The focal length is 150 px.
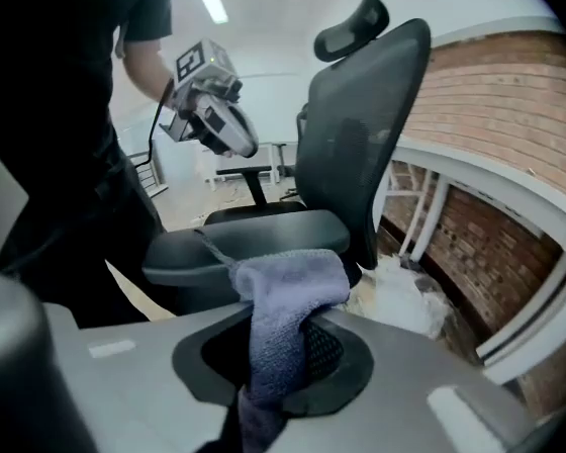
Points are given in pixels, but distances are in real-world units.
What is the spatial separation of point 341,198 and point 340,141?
6.27 inches

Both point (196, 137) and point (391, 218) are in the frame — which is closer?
point (196, 137)

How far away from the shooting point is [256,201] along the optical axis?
2.335ft

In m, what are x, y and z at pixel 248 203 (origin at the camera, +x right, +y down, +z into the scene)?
(-0.460, -0.302, 1.973)

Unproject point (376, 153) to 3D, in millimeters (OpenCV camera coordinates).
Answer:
(178, -140, 250)

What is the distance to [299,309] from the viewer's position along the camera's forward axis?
86 millimetres

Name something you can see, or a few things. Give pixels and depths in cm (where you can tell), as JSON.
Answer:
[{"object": "blue-grey cloth", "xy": [290, 283], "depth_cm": 9.7}, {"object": "armrest", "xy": [254, 242]}]

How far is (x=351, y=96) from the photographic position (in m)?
0.308

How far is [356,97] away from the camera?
0.955 feet

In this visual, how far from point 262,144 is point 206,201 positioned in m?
1.259

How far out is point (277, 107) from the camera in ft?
8.249

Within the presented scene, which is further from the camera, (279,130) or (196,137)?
(279,130)

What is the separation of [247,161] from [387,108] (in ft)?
10.525

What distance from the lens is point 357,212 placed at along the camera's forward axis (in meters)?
0.311

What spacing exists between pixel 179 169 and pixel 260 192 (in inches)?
172.85

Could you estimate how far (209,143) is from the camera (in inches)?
8.90

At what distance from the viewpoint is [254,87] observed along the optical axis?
2.281 m

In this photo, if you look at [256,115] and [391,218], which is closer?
[391,218]
